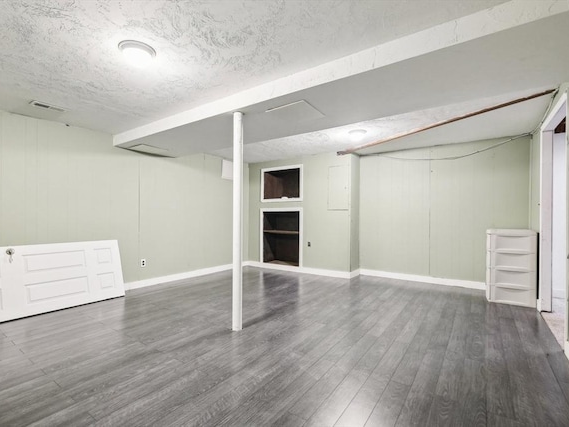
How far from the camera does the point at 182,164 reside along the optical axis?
5.36m

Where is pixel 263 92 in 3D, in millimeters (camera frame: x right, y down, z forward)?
(-205, -1140, 2698)

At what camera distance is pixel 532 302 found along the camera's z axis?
12.6 feet

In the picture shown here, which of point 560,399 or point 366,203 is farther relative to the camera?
point 366,203

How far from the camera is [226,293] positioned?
432 cm

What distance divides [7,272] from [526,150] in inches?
279

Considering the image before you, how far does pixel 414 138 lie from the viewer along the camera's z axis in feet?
15.1

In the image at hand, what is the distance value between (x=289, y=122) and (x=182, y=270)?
139 inches

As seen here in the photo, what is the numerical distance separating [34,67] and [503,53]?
3.55m

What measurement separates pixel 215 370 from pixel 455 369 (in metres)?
1.83

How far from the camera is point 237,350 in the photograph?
8.17 feet

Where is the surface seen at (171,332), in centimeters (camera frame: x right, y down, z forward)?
(-114, 120, 284)

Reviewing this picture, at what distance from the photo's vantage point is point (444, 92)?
2496mm

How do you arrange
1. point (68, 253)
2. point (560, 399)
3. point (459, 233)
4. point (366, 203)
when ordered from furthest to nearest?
1. point (366, 203)
2. point (459, 233)
3. point (68, 253)
4. point (560, 399)

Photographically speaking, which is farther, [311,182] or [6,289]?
[311,182]

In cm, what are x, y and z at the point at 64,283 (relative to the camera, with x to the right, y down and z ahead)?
(-286, 91, 359)

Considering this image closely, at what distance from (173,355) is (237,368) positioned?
1.95 feet

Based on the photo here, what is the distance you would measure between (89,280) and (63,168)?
5.19 feet

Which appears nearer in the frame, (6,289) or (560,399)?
(560,399)

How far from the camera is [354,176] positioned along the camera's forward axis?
5636 mm

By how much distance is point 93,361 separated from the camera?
2.23m

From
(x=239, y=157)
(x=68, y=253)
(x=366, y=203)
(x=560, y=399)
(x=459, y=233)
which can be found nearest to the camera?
(x=560, y=399)

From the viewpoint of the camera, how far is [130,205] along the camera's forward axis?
455cm
